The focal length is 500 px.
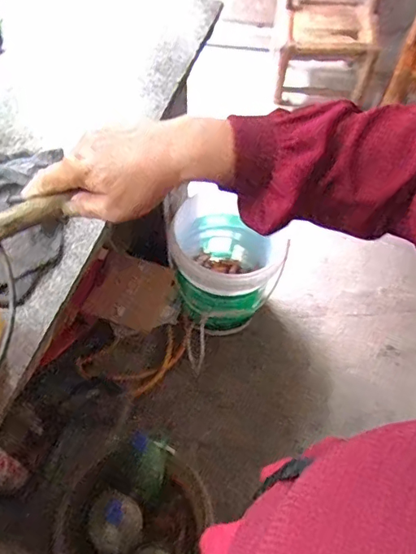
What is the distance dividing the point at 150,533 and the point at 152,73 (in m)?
0.962

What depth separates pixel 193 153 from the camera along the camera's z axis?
356 millimetres

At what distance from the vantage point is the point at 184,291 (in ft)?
4.469

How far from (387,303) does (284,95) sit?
960mm

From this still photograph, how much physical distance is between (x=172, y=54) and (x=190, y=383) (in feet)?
2.828

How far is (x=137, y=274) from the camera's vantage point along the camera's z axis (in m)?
1.326

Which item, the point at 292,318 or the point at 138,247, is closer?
the point at 138,247

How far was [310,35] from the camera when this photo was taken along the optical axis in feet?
6.448

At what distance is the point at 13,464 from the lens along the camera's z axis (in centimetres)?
113.1

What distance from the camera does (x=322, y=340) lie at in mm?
1538

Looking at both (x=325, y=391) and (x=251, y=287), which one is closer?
(x=251, y=287)

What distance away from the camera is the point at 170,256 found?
1.260 m

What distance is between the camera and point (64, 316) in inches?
50.35

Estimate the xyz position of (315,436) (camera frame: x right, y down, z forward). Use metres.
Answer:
(0.293, 0.437, 1.382)

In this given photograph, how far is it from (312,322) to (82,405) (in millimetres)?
726

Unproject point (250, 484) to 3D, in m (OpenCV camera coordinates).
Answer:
(0.110, 0.538, 1.299)

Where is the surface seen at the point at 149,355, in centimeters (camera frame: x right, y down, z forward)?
(-16.4, 21.8, 138.8)

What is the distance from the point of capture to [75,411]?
4.300 ft

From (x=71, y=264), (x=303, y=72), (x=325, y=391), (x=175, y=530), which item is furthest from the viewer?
(x=303, y=72)

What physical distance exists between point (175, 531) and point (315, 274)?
0.850 metres

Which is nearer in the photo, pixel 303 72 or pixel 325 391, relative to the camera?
pixel 325 391

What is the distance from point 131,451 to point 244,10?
73.63 inches

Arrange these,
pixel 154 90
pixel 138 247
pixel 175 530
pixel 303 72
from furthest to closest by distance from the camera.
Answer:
pixel 303 72 → pixel 138 247 → pixel 175 530 → pixel 154 90
